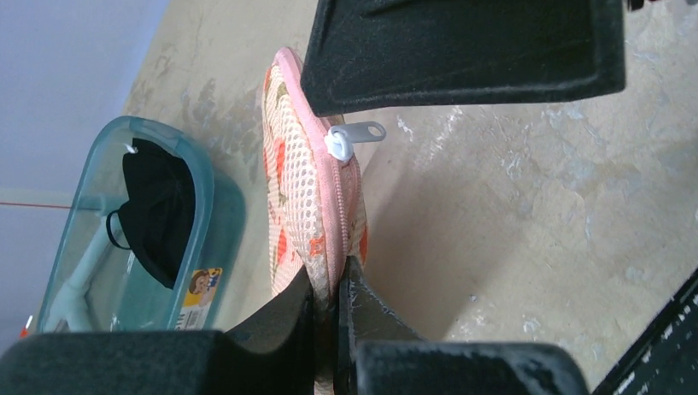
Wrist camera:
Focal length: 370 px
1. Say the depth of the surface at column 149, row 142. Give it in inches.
17.0 in
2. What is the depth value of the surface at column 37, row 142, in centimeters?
58.0 cm
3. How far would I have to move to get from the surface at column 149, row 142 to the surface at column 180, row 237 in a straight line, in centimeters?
12.0 cm
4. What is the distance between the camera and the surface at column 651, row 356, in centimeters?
22.9 cm
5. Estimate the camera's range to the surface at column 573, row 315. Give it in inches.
10.0 in
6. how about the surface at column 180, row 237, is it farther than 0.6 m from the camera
no
